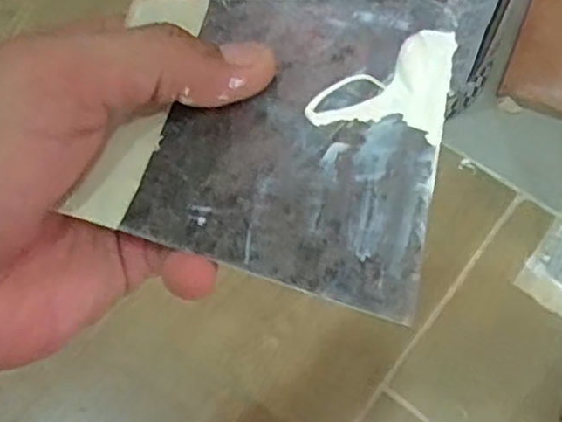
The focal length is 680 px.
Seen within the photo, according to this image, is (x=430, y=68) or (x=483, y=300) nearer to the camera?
(x=430, y=68)

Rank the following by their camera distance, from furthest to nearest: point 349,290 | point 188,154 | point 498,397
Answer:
point 498,397 → point 188,154 → point 349,290

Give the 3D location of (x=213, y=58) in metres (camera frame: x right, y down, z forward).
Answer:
(-0.018, -0.041, 0.182)

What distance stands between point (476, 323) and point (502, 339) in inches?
0.88

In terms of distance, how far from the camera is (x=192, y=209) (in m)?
0.18

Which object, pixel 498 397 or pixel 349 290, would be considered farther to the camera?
pixel 498 397

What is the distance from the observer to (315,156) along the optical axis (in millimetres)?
180

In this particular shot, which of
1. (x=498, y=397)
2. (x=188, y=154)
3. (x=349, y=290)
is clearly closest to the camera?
(x=349, y=290)

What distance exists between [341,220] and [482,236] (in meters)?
0.42

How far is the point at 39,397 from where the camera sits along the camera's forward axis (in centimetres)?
51.7

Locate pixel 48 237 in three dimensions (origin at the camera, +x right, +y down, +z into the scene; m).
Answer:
(-0.063, 0.007, 0.183)

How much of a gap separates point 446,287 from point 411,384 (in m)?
0.08

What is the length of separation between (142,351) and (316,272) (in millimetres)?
405

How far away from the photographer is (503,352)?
0.53 metres

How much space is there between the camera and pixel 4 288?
0.18 meters

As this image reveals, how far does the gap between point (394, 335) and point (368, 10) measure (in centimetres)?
36.5

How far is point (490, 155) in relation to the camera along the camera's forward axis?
59.2 cm

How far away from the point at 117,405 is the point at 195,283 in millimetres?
387

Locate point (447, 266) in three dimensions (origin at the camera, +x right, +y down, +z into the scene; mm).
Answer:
(134, 45, 551)

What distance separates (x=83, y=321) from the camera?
202mm

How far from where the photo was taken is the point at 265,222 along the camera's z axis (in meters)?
0.17

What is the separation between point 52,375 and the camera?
1.731ft

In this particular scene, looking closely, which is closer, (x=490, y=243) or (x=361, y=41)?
(x=361, y=41)
